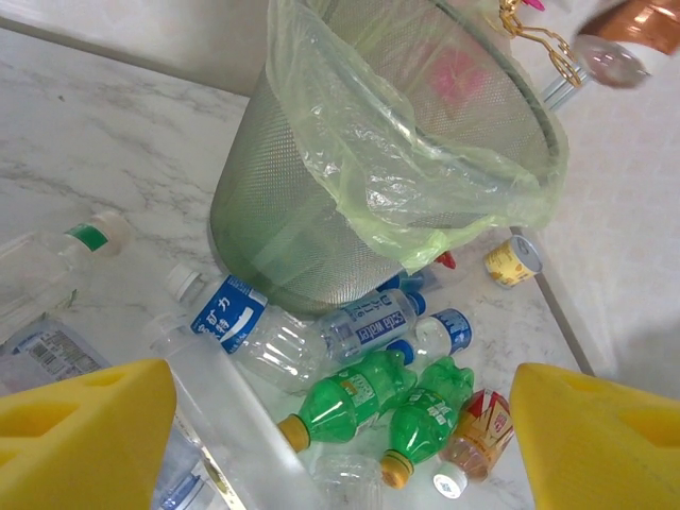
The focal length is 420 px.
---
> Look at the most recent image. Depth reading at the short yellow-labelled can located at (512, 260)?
0.681 meters
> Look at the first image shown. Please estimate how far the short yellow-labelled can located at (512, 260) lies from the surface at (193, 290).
0.516 meters
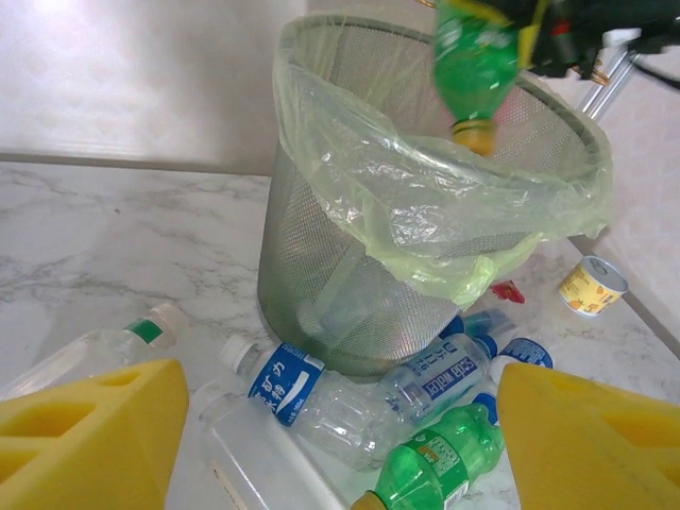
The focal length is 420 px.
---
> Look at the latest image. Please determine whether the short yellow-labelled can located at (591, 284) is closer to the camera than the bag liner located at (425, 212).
Nope
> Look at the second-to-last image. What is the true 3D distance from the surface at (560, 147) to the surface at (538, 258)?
0.411 meters
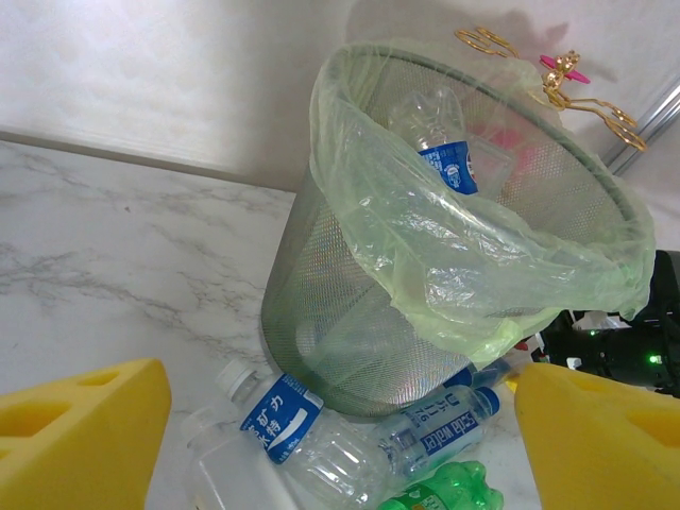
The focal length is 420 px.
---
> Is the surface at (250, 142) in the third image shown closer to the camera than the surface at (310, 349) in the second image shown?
Nope
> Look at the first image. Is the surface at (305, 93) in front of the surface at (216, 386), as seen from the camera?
Yep
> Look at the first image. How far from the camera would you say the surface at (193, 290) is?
0.380 meters
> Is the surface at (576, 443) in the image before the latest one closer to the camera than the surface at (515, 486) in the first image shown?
Yep
